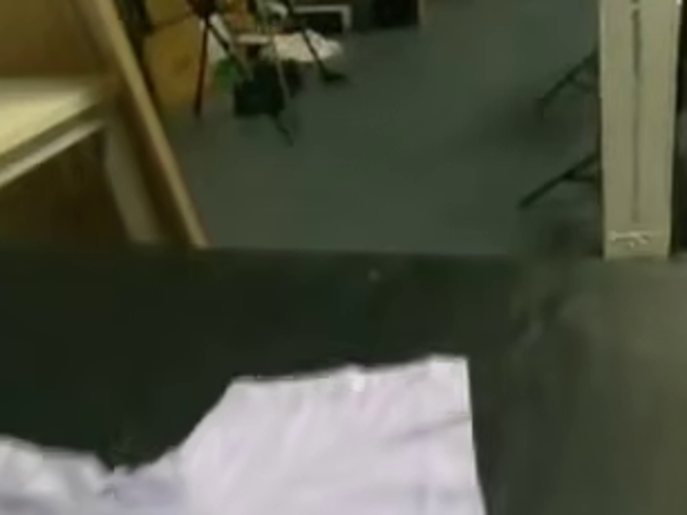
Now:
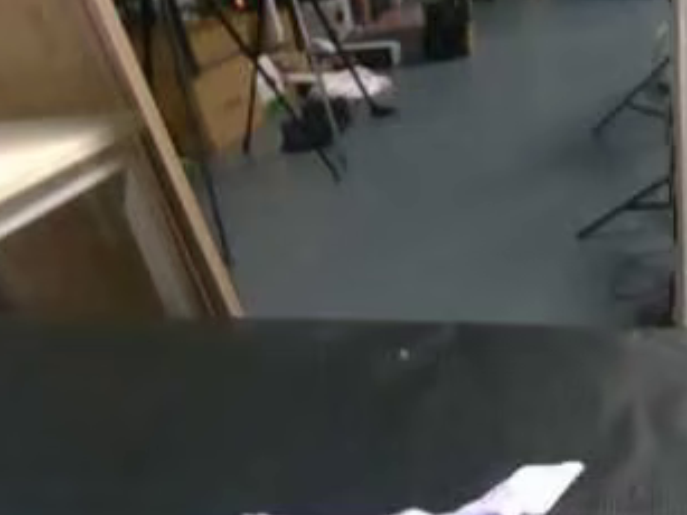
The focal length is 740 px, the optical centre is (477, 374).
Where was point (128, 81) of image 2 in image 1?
[112, 46]
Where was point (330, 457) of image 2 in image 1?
[322, 340]
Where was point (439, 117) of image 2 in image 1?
[389, 84]
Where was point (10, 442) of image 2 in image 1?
[77, 334]
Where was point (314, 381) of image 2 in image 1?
[306, 293]
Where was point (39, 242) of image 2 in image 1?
[9, 195]
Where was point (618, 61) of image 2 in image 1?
[564, 36]
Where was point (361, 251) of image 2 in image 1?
[313, 214]
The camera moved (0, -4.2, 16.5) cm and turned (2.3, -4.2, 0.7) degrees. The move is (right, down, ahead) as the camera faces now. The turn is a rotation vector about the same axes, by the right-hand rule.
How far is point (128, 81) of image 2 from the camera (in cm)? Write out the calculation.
Match in image 1: (112, 46)
Lens distortion: small
Without the rotation = (112, 46) rotated by (-2.3, 4.2, -0.7) degrees = (179, 95)
Parallax in x = 179 - 128 = 51 px
Pixels from centre = 179 - 477 = -298 px
Depth = (focal length × move right - pixels from centre × move ahead) / parallax = (740 × 0 - (-298) × 16.5) / 51 = (0 - (-4917)) / 51 = 4917 / 51 = 96.4 cm
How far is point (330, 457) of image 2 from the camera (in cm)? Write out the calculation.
Match in image 1: (322, 340)
Lens distortion: small
Without the rotation = (322, 340) rotated by (-2.3, 4.2, -0.7) degrees = (378, 372)
Parallax in y = 372 - 457 = -85 px
Pixels from centre = 372 - 374 = -2 px
Depth = (focal length × move down - pixels from centre × move ahead) / parallax = (740 × (-4.2) - (-2) × 16.5) / (-85) = (-3108 - (-33)) / (-85) = -3075 / (-85) = 36.2 cm
